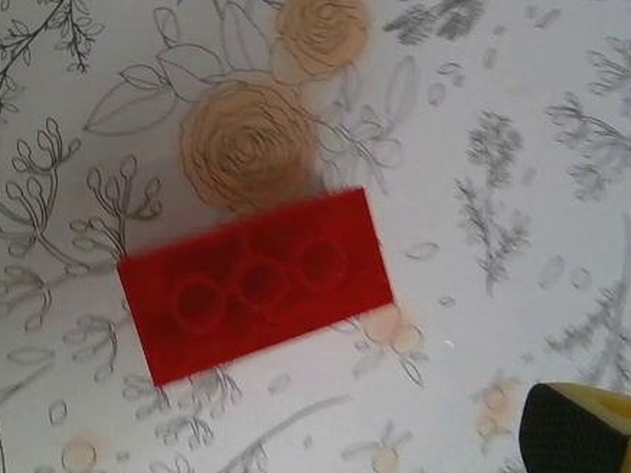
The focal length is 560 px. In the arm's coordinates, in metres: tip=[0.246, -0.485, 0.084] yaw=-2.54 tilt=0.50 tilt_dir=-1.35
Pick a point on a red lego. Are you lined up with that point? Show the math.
Red lego: at (265, 279)
Going straight down, the gripper lands at: (214, 352)
Gap right in the picture ≈ 0.013 m
Gap up in the picture ≈ 0.017 m
Picture right, in the arm's axes = (cos(yaw), sin(yaw)) = (cos(-2.54), sin(-2.54)) = (-0.824, -0.566)
Picture up, in the arm's axes = (-sin(yaw), cos(yaw)) = (0.566, -0.824)
Move = gap right × picture right + gap up × picture up = 0.013 × (-0.824, -0.566) + 0.017 × (0.566, -0.824) = (-0.001, -0.021) m
Goal = tip + move = (0.246, -0.485) + (-0.001, -0.021) = (0.245, -0.506) m
Distance to move = √((-0.001)² + (-0.021)²) = 0.021 m
Lined up (within 0.02 m)? 0.021 ≥ 0.02, so no
